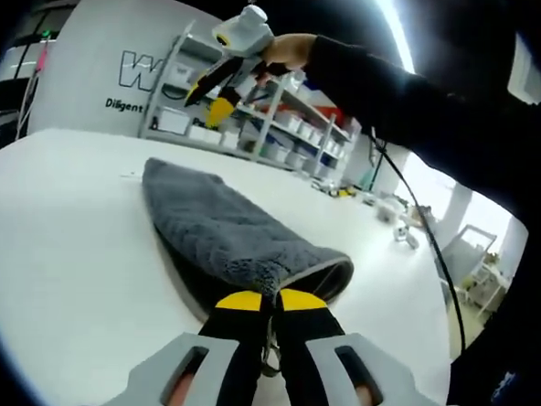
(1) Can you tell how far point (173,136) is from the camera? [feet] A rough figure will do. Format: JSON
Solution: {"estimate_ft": 6}
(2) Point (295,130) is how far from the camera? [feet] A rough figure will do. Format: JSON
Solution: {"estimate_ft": 10}
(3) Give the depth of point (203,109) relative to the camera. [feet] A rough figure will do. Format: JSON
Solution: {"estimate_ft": 8}
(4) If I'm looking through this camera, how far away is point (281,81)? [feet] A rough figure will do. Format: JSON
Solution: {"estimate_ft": 7}
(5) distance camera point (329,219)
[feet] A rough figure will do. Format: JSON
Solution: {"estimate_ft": 2}
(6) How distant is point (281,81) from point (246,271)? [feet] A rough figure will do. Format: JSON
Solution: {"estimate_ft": 9}
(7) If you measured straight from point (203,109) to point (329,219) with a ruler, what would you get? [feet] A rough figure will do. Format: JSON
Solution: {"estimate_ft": 8}
